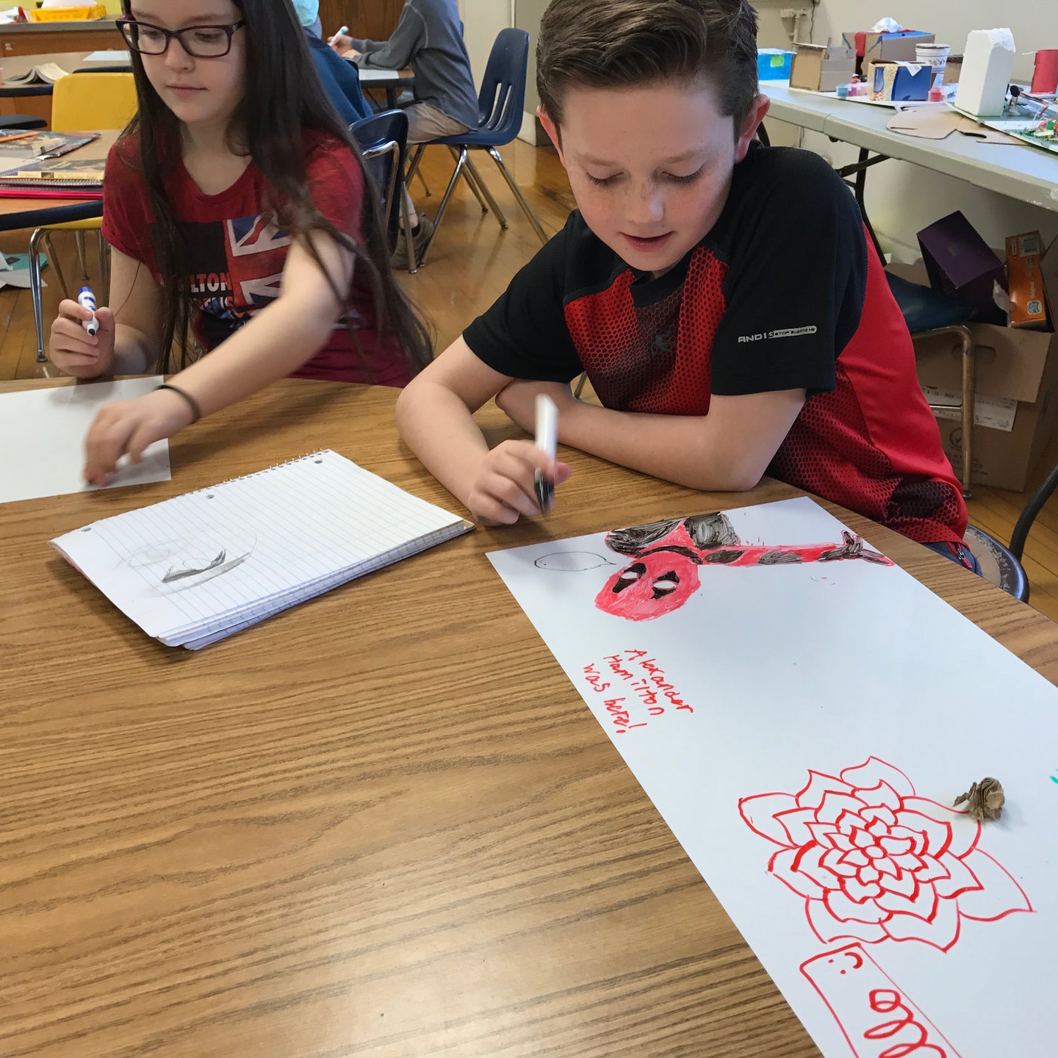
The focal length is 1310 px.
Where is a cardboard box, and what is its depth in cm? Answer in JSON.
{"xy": [1006, 378], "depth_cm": 196.0}
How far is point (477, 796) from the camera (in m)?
0.757
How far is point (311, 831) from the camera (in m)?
0.743
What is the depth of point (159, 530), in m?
0.939
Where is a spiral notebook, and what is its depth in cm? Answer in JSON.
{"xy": [253, 547], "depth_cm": 92.2}
